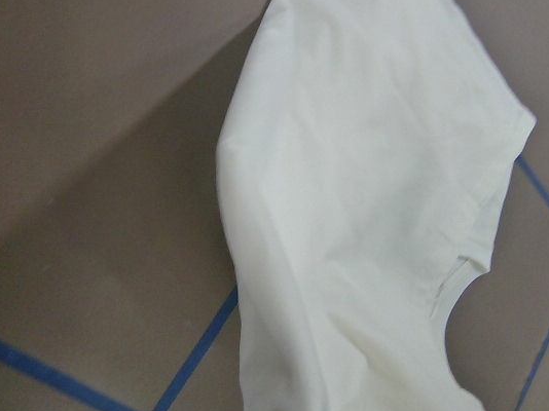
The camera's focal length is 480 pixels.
The point at (544, 146) is it farther from camera than the point at (197, 364)? -> Yes
Please tell me the depth of the point at (291, 113) as seen from the camera. Roughly is fine. Tell me briefly. -> Depth: 38 centimeters.
Depth comparison between the point at (414, 211) and the point at (24, 117): which is farther? Tell me briefly. -> The point at (414, 211), it's more distant.
what depth is the point at (453, 241) at
Roughly is fine. Tell me briefly. -> Around 47 centimeters.
What distance is the point at (88, 349) from the camera at? Roughly is fine. Tell me briefly. -> About 31 centimeters from the camera.
